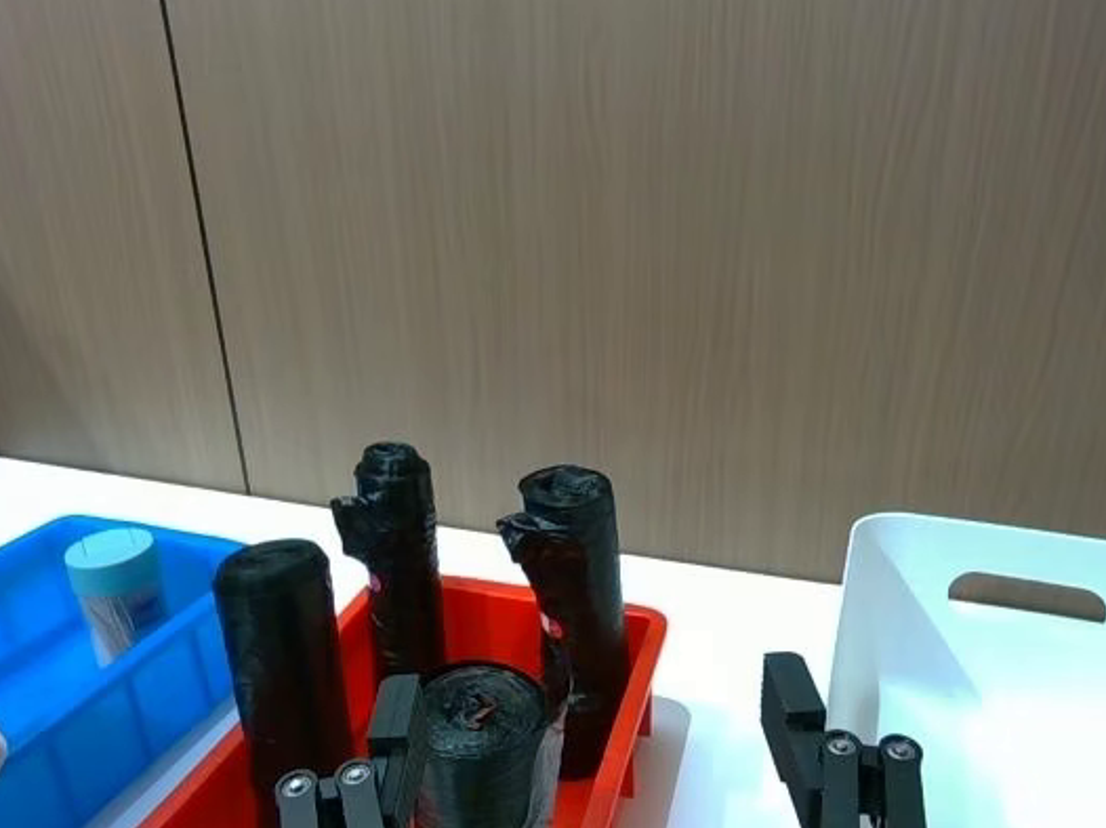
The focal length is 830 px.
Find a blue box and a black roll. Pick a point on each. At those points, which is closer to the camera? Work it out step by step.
Blue box: at (85, 723), depth ≈ 39.7 cm
Black roll: at (272, 587), depth ≈ 31.8 cm
Depths: 31.8 < 39.7
Closer to the camera: black roll
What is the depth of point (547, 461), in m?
0.655
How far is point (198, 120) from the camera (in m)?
0.641
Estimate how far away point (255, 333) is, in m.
0.699
